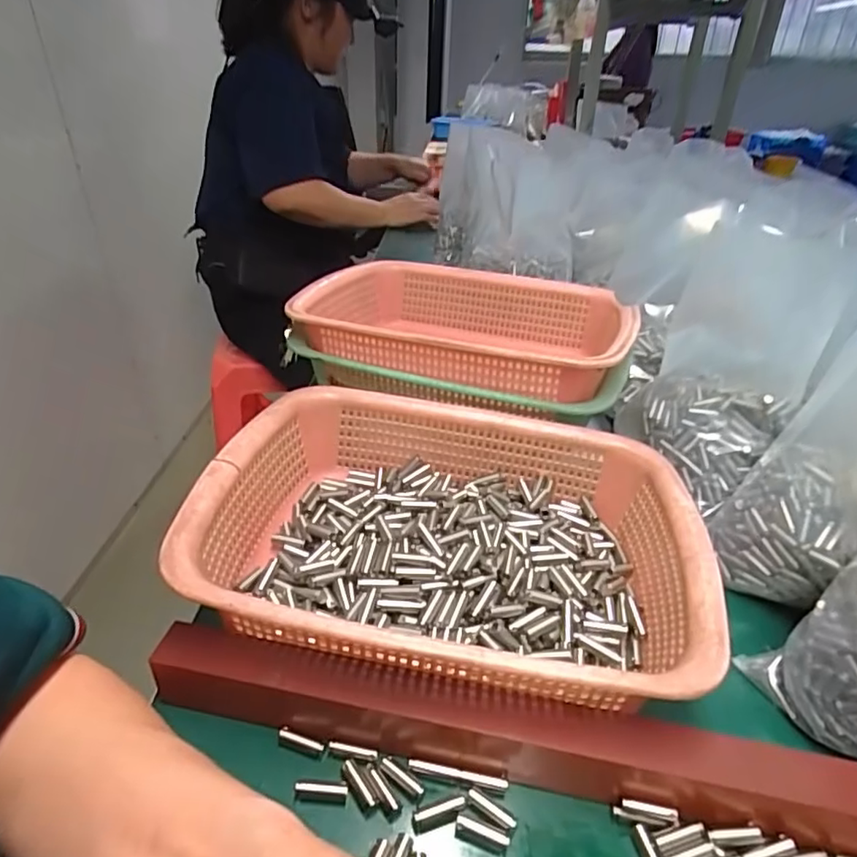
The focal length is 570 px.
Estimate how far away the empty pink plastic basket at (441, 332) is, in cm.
55.7
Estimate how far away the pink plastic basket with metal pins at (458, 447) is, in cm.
36.5
